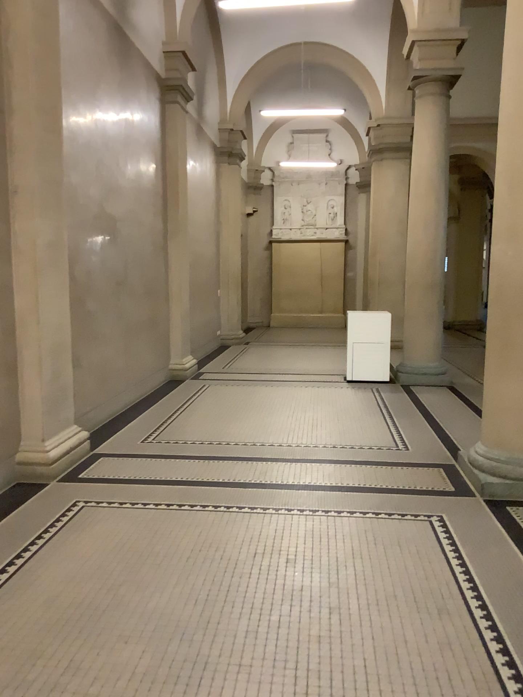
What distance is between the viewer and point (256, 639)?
2.40m

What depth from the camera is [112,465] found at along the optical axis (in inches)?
179

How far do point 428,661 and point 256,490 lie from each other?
6.33ft

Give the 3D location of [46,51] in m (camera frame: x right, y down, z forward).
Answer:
(-1.60, -2.18, 4.27)

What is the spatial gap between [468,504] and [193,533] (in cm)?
181

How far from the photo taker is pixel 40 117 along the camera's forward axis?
4.25m

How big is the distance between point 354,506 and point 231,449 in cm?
143

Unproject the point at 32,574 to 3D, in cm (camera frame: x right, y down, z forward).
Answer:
(-116, 116, 292)

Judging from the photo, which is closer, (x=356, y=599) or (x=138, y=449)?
(x=356, y=599)

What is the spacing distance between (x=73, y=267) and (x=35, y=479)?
172 cm

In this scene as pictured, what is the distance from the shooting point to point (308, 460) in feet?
15.3

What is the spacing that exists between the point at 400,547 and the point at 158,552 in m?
1.34

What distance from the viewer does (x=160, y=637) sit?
95.0 inches

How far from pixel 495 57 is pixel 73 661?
4431 millimetres

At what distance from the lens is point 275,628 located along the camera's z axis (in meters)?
2.47

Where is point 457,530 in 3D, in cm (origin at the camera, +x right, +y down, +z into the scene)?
(115, 108, 339)

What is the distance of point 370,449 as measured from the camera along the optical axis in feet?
15.9

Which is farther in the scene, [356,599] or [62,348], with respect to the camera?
[62,348]

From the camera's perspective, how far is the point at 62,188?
14.8 ft

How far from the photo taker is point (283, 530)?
342 centimetres
